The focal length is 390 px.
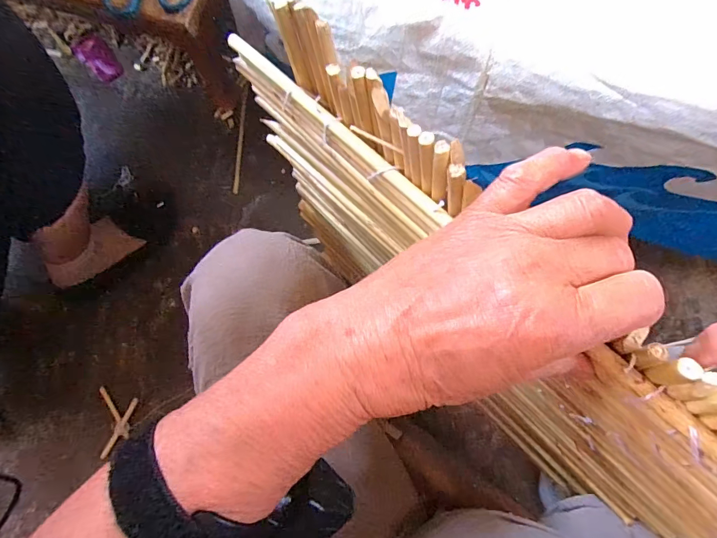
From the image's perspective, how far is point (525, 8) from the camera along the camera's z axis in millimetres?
413

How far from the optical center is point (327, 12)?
414mm

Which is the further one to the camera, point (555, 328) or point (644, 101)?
point (644, 101)

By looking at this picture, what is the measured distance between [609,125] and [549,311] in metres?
0.396

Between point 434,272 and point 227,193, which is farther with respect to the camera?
point 227,193

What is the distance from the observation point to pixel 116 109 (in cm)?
70.3

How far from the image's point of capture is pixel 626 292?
14.1 cm

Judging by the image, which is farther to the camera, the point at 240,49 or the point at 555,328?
the point at 240,49

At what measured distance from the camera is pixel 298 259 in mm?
255

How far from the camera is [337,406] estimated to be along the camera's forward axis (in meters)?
0.153

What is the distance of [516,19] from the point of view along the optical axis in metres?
0.412

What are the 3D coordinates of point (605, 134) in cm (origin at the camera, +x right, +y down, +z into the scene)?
(27.6, -15.0, 44.1)

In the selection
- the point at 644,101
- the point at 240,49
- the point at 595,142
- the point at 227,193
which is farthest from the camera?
the point at 227,193

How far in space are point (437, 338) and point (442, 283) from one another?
0.022m

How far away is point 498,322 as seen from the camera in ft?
0.458

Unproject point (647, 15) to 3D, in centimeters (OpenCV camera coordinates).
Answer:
(30.3, -26.6, 41.3)

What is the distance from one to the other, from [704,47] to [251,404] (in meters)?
0.549

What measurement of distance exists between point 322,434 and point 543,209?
0.411ft

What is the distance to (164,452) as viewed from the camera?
0.505 feet

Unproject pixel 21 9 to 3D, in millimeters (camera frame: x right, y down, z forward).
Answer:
(-554, -427, 648)

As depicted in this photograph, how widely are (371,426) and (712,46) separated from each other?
513mm

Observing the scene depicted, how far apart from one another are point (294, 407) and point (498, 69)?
408 mm

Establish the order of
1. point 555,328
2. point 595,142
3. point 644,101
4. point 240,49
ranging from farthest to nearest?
point 595,142 → point 644,101 → point 240,49 → point 555,328
